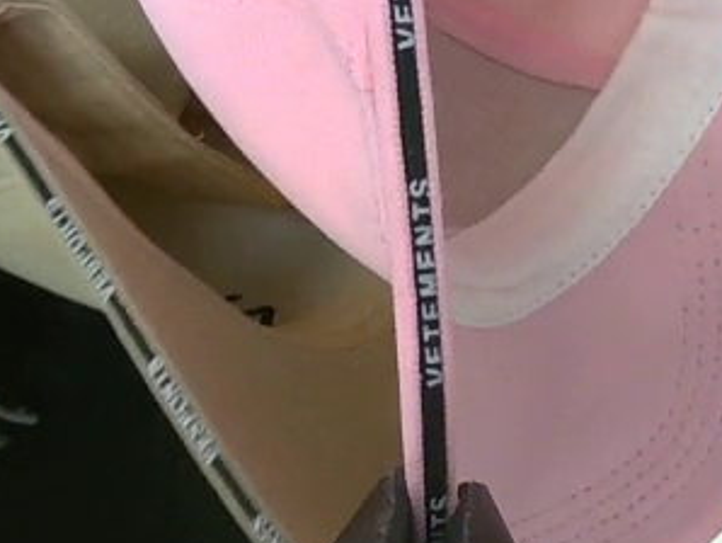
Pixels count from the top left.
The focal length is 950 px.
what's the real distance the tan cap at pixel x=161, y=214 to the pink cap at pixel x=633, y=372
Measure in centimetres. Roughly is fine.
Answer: Approximately 14 cm.
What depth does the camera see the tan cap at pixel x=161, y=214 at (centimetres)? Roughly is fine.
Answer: The depth is 27 cm.
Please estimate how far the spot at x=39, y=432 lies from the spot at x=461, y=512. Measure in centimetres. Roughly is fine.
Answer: 22 cm or so.
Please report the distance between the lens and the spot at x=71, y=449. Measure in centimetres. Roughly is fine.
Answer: Depth: 31 cm.
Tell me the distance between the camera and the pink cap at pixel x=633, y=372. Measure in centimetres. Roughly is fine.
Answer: 20 cm.
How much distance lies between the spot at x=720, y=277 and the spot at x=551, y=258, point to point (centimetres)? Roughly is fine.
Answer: They're about 4 cm apart.
